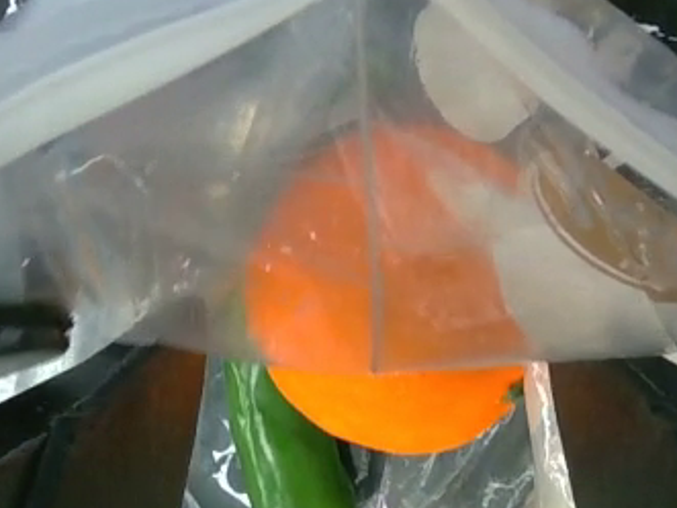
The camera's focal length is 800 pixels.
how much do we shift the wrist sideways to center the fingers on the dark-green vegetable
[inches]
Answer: Measured sideways from the fingers, the position of the dark-green vegetable is 1.0 inches to the left.
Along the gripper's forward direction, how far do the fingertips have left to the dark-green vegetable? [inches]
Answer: Depth-wise, along the approach, the dark-green vegetable lies in front of the fingers by 0.3 inches.
